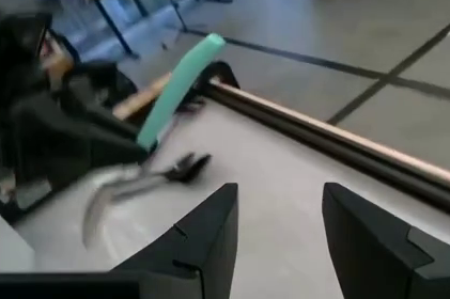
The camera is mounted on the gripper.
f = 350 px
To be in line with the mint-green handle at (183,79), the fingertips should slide 5.5 cm left.
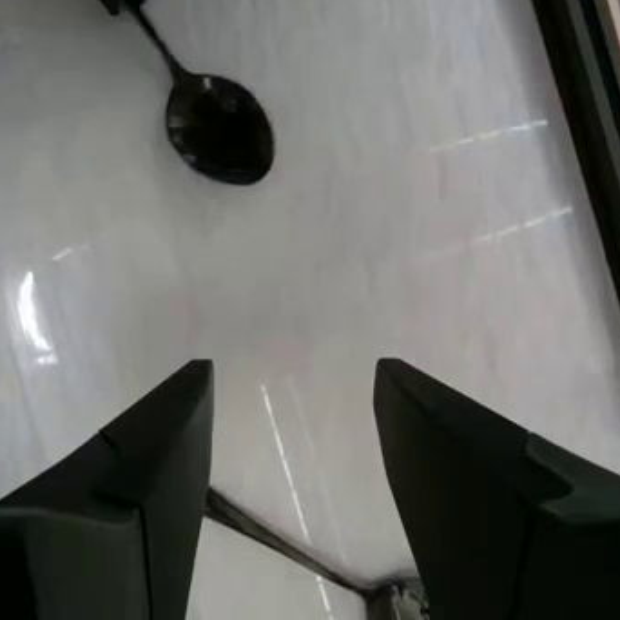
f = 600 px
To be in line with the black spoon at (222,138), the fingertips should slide 2.4 cm left.
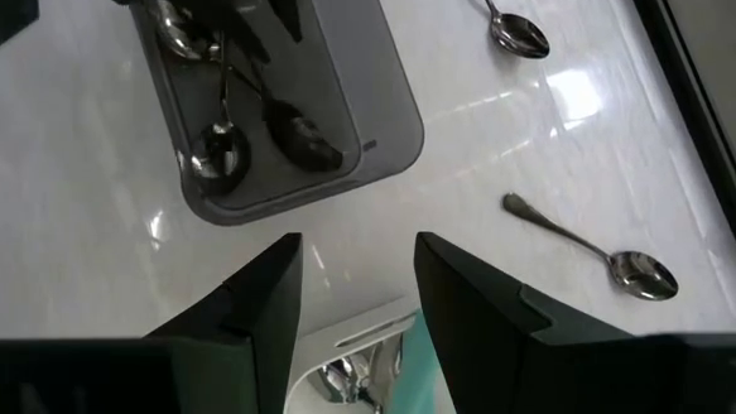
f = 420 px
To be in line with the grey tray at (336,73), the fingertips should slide 0.7 cm left.
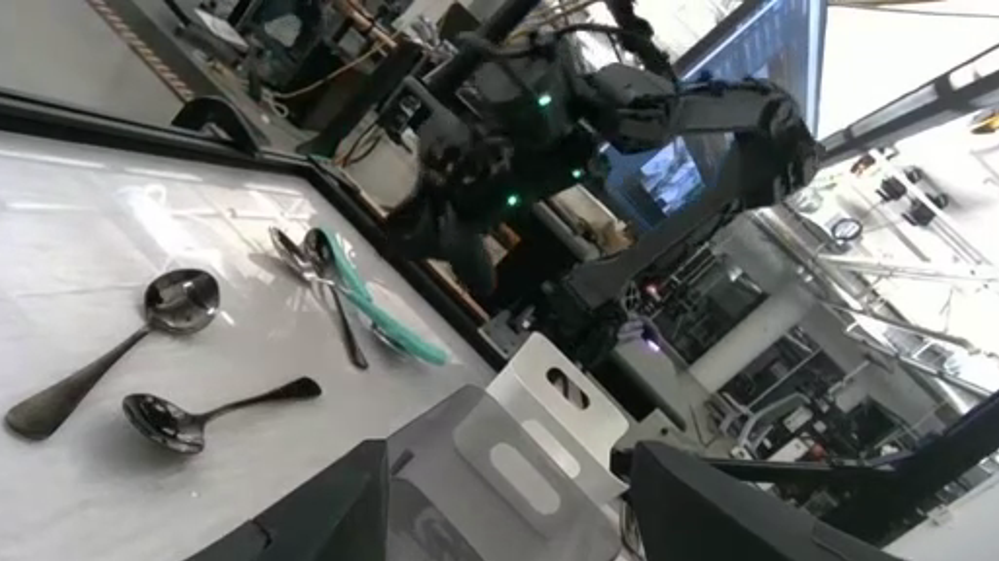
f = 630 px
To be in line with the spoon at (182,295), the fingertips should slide 17.2 cm left.
